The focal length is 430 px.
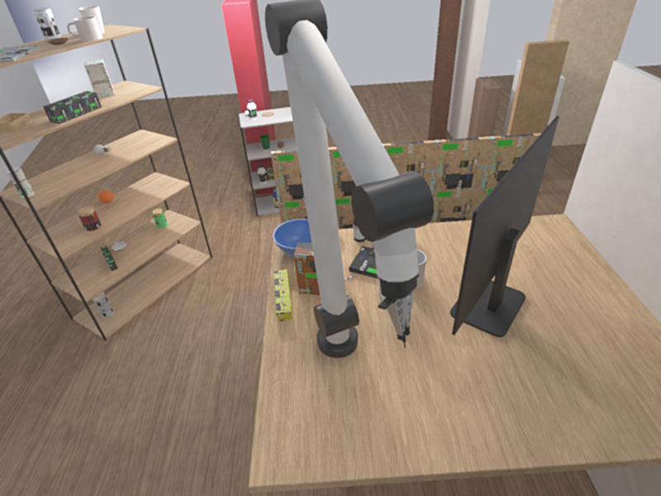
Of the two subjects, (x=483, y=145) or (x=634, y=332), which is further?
(x=483, y=145)

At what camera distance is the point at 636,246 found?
132.6 cm

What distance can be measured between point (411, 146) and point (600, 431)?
1.257 metres

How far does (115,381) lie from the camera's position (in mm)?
2134

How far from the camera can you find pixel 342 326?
1.154m

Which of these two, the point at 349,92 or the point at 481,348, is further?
the point at 481,348

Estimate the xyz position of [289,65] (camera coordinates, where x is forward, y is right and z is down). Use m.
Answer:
(0.856, -0.081, -0.360)

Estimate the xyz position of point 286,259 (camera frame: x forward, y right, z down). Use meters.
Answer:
(1.575, -0.161, 0.041)

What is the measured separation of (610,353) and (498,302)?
0.309 meters

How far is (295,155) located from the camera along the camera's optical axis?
1.874m

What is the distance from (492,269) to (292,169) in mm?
1042

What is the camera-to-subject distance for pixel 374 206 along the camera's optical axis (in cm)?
62.7

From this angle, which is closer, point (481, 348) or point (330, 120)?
point (330, 120)

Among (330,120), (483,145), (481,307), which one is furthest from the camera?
(483,145)

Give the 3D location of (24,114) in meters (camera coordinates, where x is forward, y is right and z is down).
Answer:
(1.890, -1.338, -0.583)

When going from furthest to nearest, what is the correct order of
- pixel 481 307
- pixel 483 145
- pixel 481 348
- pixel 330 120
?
pixel 483 145
pixel 481 307
pixel 481 348
pixel 330 120

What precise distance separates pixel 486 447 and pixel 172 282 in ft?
7.154

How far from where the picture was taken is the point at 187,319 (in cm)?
244.3

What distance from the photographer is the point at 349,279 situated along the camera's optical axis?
4.829 ft

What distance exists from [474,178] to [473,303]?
1.020 m

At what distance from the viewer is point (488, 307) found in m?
1.306

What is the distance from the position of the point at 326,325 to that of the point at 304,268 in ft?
0.886

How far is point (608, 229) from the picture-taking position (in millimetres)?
1454
